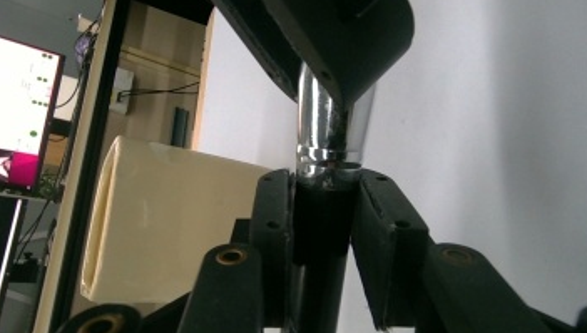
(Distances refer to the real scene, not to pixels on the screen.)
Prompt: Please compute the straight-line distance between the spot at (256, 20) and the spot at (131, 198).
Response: 11.2 cm

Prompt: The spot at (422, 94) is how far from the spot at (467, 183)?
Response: ~4.8 cm

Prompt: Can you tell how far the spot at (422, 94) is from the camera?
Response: Roughly 16.6 cm from the viewpoint.

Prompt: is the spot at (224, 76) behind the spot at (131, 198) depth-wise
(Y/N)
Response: Y

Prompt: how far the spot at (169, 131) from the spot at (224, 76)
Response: Roughly 117.0 cm.

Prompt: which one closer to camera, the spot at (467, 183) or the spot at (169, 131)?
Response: The nearer one is the spot at (467, 183).

